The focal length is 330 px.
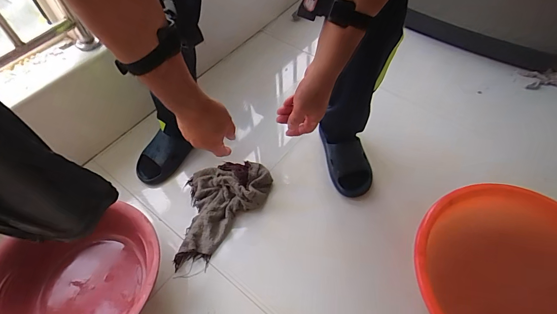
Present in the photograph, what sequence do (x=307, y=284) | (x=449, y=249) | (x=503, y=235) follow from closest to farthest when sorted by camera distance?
(x=307, y=284)
(x=503, y=235)
(x=449, y=249)

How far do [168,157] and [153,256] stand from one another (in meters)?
0.31

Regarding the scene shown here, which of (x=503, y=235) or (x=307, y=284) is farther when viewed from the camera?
(x=503, y=235)

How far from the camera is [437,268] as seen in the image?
119.0 cm

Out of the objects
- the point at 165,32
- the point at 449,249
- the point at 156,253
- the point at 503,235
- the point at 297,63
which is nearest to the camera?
the point at 165,32

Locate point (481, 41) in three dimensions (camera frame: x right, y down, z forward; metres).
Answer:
(0.836, -0.473, 1.356)

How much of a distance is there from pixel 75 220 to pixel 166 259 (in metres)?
0.42

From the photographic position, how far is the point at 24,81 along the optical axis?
816mm

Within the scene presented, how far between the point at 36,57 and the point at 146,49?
2.196ft

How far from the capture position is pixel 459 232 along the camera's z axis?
1176mm

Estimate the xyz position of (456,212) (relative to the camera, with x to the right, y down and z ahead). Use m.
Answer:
(0.681, 0.210, 1.263)

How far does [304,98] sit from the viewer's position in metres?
0.56

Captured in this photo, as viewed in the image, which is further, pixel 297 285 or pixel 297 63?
pixel 297 63

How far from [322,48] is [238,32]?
810 mm

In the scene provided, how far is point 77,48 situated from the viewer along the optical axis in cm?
87.0

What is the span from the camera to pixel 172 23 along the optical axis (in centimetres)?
40.8

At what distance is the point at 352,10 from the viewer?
0.47m

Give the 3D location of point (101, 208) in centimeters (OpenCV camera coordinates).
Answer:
(-25.3, 7.3, 47.1)

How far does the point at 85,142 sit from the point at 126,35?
753 millimetres

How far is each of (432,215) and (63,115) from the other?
1.02 metres

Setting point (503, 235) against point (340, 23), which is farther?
point (503, 235)

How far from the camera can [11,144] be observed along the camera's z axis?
1.093 feet

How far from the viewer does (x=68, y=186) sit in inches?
15.92
